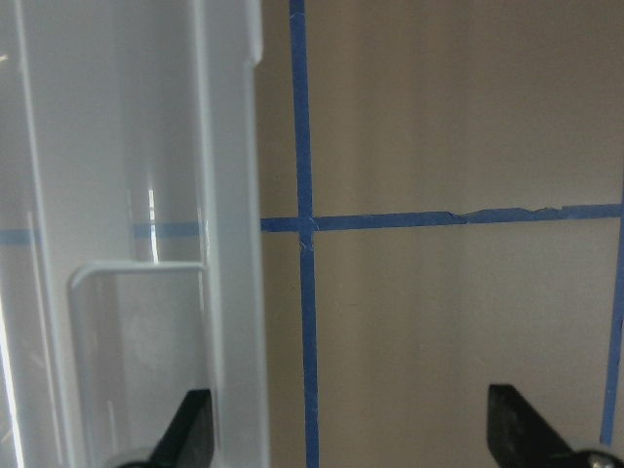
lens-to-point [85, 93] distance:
28.6 centimetres
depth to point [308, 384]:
33.4 centimetres
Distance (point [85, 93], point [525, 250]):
32.0 centimetres
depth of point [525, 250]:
33.1 centimetres
